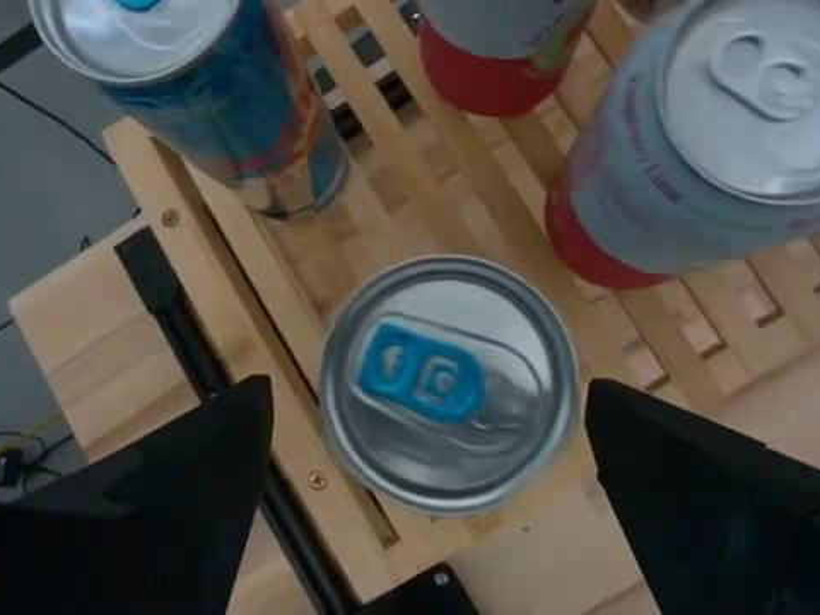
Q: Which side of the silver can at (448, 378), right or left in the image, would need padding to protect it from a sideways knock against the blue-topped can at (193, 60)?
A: left
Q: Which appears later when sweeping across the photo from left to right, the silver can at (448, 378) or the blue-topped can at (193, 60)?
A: the silver can
